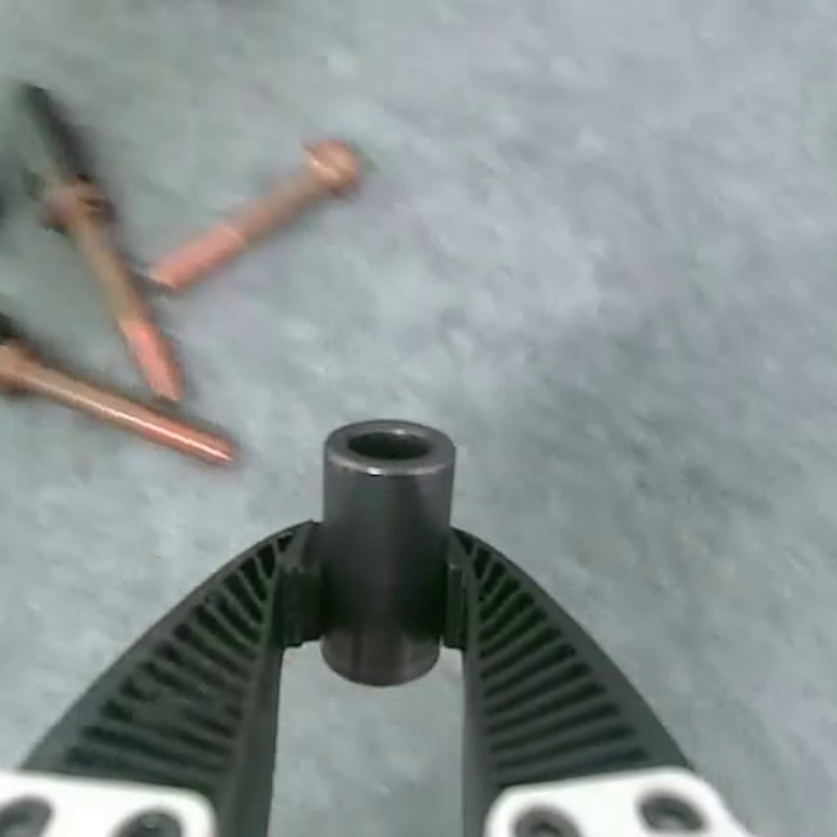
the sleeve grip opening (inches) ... 0.8
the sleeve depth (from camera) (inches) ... 4.5
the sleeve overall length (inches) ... 1.7
